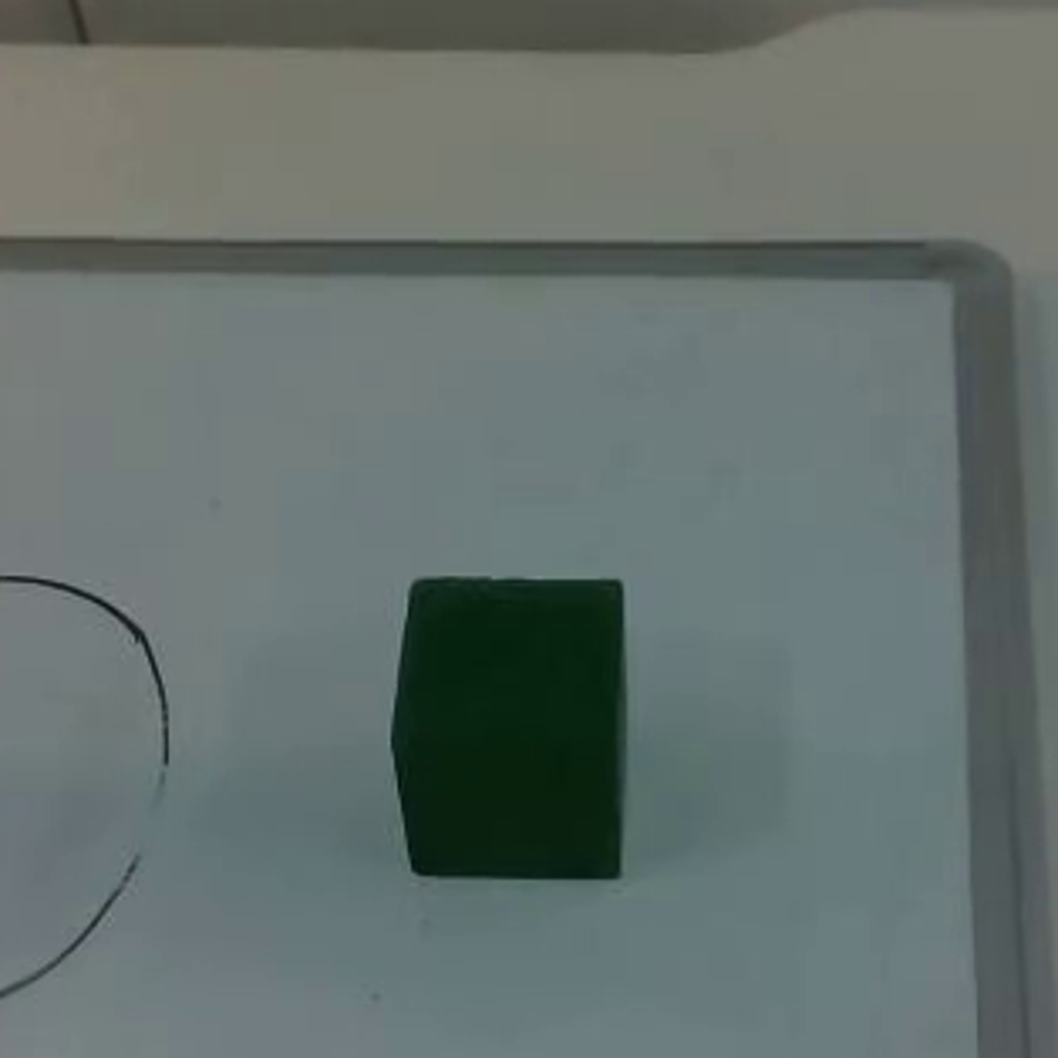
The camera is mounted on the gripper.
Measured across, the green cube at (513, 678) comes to 0.048 m.
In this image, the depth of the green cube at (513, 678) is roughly 0.437 m.
